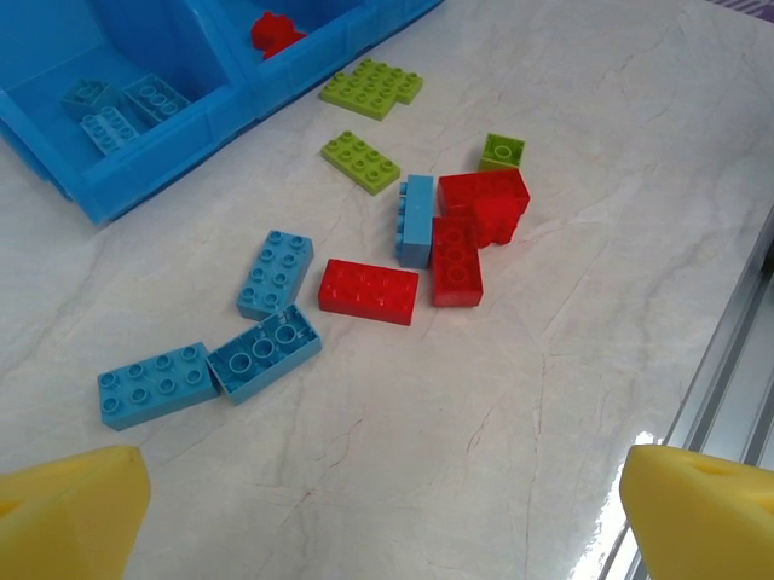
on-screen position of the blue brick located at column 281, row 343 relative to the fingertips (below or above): above
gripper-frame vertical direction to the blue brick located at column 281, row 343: down
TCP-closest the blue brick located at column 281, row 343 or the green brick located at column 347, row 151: the blue brick
